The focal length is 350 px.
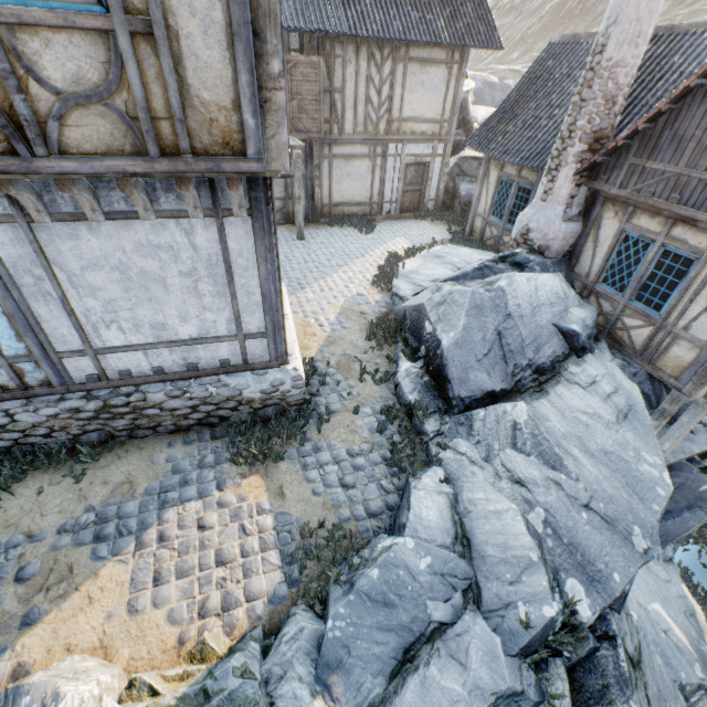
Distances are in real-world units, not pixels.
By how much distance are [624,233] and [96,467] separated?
1096cm

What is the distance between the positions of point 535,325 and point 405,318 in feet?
8.99

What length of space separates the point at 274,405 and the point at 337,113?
11.4 m

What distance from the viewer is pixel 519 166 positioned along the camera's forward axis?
10.3 m

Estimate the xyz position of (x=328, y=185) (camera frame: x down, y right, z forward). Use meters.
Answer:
(-6.63, -0.98, 13.91)

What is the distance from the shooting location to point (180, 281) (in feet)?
15.0

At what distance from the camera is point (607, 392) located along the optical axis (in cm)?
694

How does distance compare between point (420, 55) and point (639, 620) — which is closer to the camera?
point (639, 620)

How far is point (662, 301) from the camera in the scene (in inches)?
285

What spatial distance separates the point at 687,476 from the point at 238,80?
14.2 m

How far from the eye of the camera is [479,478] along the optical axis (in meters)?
5.18

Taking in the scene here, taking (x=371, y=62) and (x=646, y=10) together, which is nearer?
(x=646, y=10)

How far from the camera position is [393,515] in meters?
4.93

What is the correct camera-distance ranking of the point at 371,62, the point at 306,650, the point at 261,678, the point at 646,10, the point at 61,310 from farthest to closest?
the point at 371,62 → the point at 646,10 → the point at 61,310 → the point at 306,650 → the point at 261,678

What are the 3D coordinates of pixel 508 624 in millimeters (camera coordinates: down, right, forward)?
(2863, 1639, 3732)

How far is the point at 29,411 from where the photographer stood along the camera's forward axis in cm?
498

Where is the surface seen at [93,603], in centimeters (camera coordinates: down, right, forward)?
(281, -293, 397)

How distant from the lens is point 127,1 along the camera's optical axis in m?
2.64

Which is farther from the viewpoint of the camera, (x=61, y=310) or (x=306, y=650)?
(x=61, y=310)

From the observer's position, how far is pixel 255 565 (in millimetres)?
4359

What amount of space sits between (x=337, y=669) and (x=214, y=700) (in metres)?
1.11

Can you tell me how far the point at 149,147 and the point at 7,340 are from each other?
11.0 feet

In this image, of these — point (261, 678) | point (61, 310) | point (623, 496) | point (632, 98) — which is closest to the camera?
point (261, 678)
